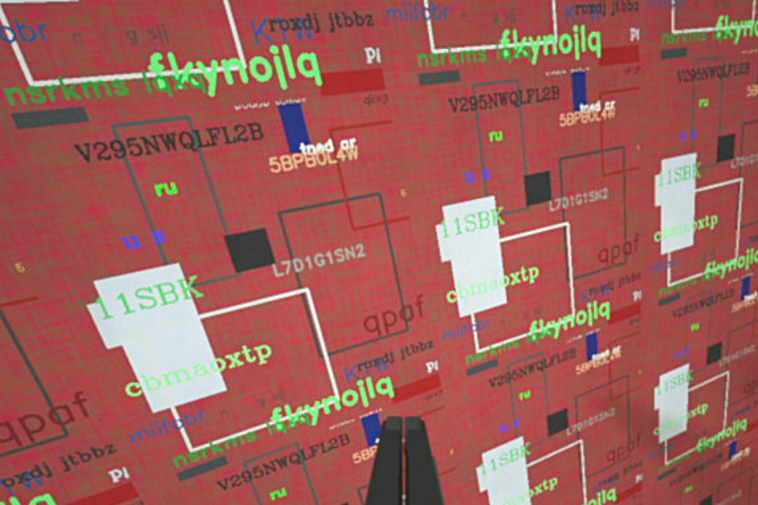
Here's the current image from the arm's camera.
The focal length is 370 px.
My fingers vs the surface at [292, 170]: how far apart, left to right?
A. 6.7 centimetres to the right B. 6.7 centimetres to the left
B
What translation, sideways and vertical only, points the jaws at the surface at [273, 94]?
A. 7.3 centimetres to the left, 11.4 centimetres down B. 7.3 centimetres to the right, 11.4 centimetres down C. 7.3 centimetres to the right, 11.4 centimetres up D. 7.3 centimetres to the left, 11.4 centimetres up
D
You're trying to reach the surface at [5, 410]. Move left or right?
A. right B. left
B
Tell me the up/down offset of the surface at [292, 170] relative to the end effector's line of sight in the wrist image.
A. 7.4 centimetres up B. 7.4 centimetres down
A
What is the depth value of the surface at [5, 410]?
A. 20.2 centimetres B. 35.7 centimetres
A
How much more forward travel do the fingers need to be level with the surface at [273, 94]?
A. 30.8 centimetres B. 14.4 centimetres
B
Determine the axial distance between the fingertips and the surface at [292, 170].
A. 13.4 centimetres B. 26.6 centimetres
A
